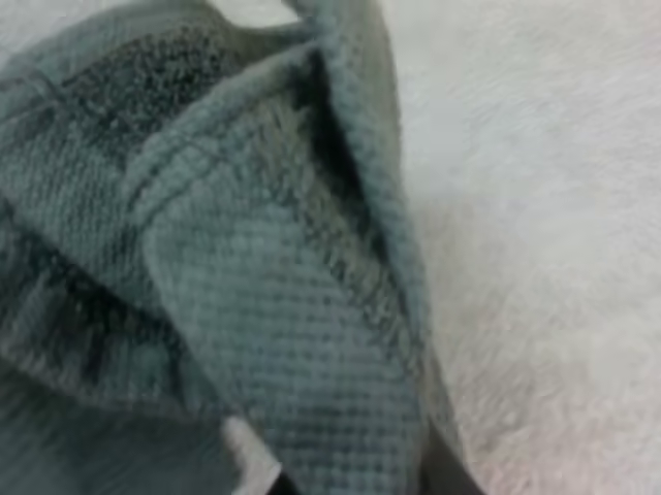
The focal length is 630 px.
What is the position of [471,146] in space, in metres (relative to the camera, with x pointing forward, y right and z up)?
(0.299, 0.060, 0.053)

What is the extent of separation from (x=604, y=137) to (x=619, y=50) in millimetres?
46

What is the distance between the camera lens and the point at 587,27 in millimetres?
321

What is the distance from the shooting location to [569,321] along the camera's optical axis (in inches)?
13.11

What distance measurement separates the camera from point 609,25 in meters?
0.328

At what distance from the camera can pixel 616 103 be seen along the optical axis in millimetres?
334

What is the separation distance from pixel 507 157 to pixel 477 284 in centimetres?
6.4

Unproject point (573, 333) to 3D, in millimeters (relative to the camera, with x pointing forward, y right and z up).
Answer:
(335, 121, -40)

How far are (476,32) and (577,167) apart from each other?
0.292ft

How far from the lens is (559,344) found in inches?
13.05

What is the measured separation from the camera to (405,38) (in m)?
0.280

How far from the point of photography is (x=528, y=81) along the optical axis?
0.309m

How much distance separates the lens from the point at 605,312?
34.3 cm

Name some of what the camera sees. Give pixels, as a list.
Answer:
- towel (280, 341)

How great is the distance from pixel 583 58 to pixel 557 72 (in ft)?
0.061
